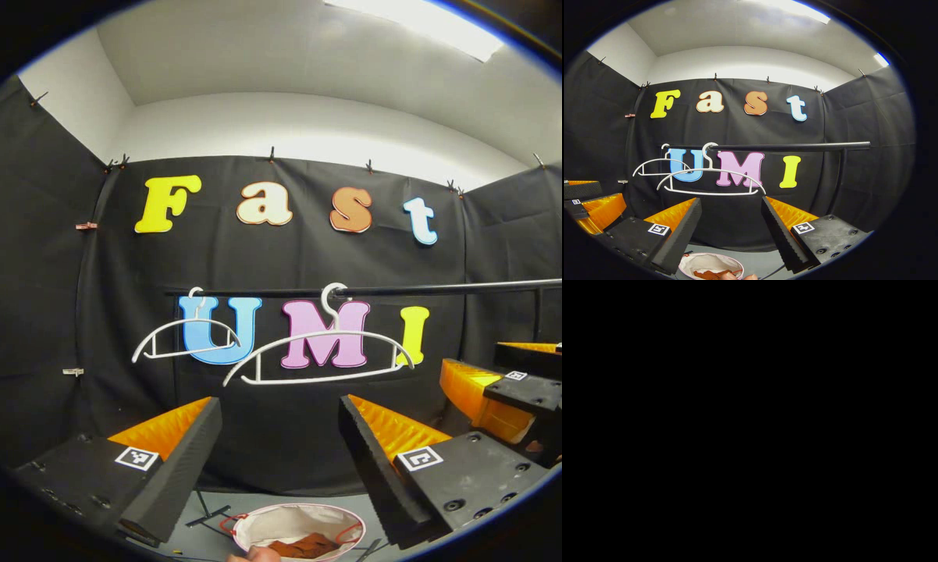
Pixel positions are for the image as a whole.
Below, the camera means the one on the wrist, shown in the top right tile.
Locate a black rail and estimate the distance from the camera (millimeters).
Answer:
[787, 147], 250 millimeters

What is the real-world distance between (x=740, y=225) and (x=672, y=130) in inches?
44.51

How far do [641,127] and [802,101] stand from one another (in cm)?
159.5

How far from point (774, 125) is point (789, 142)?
20.5cm

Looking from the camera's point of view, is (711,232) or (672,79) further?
(672,79)

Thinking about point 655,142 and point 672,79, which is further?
point 672,79

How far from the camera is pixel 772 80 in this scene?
1.219 m

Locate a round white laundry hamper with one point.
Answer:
(692, 262)

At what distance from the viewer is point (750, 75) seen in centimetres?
119.7

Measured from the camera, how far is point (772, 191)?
93.2cm

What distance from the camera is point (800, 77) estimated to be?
4.626ft

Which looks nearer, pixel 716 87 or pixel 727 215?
pixel 727 215

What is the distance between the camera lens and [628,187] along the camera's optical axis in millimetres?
613

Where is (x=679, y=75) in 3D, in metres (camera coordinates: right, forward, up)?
(-0.746, 1.023, 0.828)

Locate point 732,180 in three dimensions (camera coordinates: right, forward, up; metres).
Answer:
(-0.136, 0.914, -0.363)

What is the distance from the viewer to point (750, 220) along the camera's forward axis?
88.2 centimetres

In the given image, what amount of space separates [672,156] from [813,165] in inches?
48.10

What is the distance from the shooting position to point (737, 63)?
1236mm

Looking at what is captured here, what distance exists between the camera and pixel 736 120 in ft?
3.306
